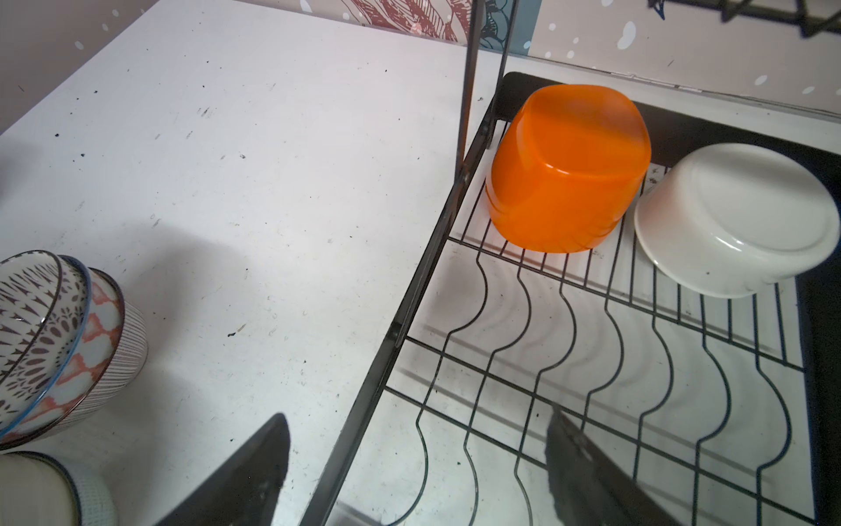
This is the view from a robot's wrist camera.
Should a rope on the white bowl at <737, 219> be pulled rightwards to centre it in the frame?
no
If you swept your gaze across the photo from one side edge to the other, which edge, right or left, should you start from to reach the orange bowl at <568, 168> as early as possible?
right
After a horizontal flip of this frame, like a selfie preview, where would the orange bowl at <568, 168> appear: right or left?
left
